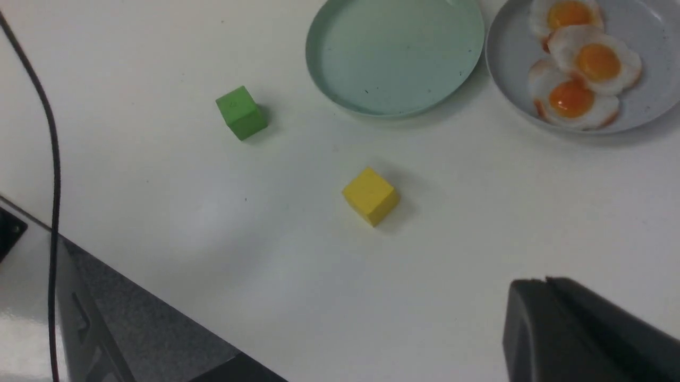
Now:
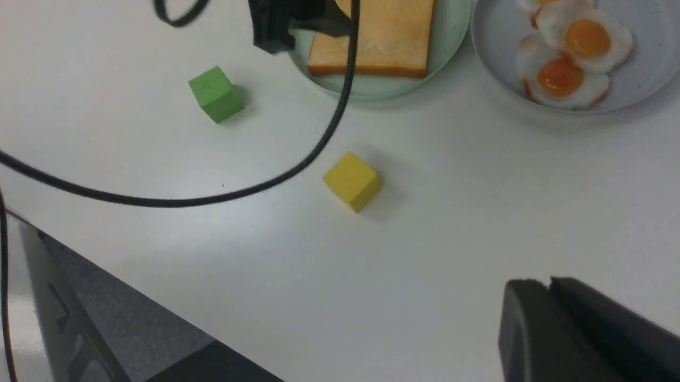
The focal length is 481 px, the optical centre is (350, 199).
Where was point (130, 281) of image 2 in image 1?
[152, 290]
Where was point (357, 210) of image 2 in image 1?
[374, 223]
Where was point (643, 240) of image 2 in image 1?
[656, 255]
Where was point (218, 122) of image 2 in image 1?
[242, 139]
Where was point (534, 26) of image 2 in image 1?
[546, 50]
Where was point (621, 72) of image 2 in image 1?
[630, 94]
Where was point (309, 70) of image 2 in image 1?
[330, 90]
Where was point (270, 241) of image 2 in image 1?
[289, 253]
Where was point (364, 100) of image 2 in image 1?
[382, 118]
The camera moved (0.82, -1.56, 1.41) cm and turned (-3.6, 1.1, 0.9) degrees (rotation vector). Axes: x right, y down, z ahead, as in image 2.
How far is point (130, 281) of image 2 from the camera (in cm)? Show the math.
Same point in image 1: (152, 290)
Lens distortion: small
Without the rotation = (152, 290) rotated by (3.6, -1.1, -0.9) degrees = (144, 263)
Shift in y = 263 - 281 = -18 px
Pixels from centre = 263 - 199 = 64 px
Depth = (focal length · move down - pixels from centre · move ahead) / shift = (481 · (-1.56) - 64 · 1.41) / (-18) = (-750.36 - 90.24) / (-18) = -840.6 / (-18) = 46.7 cm
